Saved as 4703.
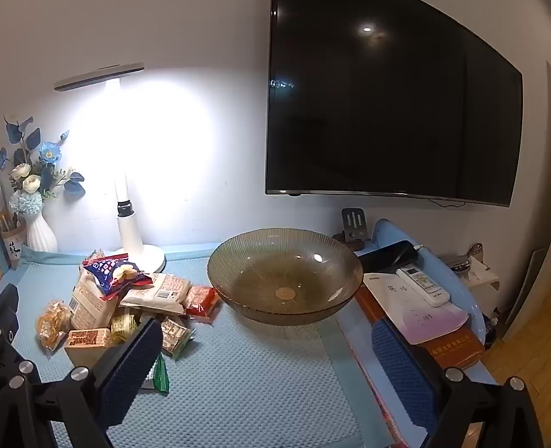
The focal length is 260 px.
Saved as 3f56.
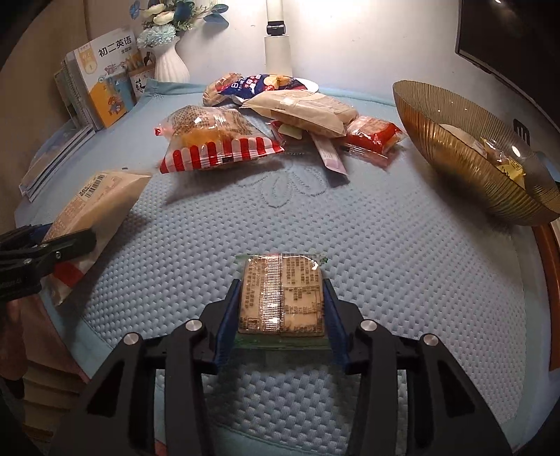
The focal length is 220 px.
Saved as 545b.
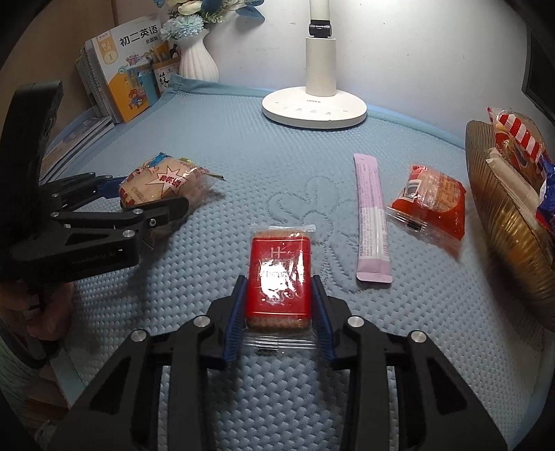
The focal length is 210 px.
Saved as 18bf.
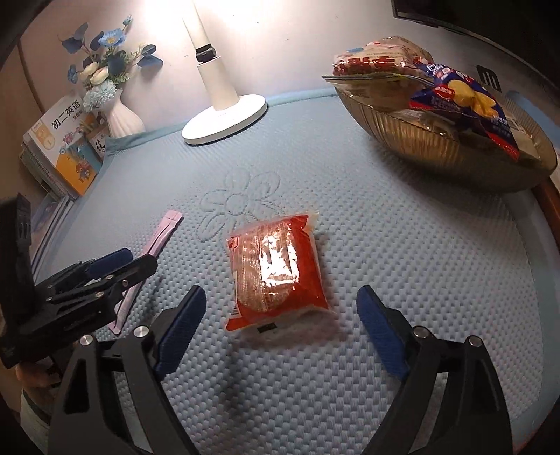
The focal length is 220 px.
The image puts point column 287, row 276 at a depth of 0.111 meters.
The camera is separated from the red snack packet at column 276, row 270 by 0.116 meters.
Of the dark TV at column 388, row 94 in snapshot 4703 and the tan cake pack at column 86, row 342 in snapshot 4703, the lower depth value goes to the tan cake pack.
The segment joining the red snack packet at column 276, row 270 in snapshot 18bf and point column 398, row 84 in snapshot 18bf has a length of 0.156 meters.
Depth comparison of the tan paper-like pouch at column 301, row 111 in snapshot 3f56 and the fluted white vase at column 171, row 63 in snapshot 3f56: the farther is the fluted white vase.
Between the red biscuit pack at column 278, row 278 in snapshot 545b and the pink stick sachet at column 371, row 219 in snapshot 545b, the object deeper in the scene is the pink stick sachet.
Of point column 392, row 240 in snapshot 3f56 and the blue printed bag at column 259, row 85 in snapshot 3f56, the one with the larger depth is the blue printed bag at column 259, row 85 in snapshot 3f56.
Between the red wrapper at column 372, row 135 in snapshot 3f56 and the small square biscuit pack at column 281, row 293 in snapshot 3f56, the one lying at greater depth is the red wrapper.
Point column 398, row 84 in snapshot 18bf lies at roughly 0.114 meters from the camera.
